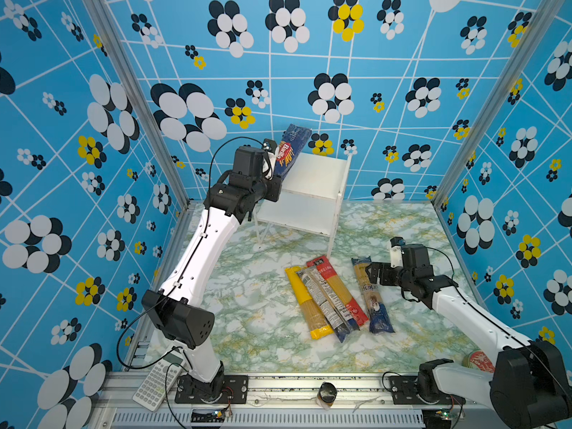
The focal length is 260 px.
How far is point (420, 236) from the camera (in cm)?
109.8
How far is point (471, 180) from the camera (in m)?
1.02
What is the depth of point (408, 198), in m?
1.26
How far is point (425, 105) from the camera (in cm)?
92.0
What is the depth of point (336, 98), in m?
0.91
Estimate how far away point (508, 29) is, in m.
0.75
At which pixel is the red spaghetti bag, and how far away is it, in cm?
(320, 264), 98.4 cm
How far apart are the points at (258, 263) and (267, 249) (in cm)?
7.1
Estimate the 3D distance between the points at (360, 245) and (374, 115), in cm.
49.6
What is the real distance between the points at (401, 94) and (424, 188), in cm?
47.7
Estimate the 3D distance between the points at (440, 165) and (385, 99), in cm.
40.1
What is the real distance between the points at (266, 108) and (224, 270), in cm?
61.7
